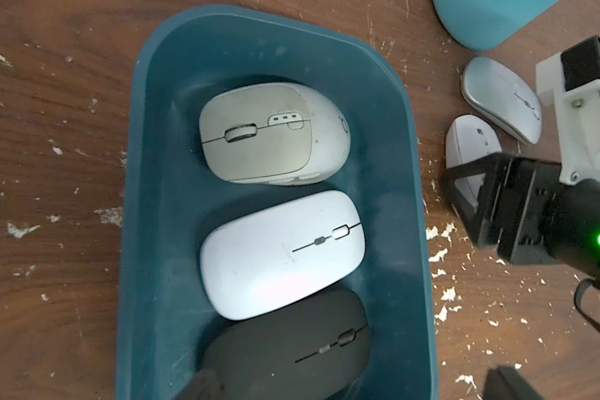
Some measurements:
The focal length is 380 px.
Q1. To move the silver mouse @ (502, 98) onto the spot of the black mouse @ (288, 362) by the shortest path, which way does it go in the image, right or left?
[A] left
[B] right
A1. A

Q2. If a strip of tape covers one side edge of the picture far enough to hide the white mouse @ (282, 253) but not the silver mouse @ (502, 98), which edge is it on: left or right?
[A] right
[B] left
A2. B

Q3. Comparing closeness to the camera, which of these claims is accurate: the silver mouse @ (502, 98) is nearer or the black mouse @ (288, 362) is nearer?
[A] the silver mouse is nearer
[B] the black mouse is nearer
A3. B

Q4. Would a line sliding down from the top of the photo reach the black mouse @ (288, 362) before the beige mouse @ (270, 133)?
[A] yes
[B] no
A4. B

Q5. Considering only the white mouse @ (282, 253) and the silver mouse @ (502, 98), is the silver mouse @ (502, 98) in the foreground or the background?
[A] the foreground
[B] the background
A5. B

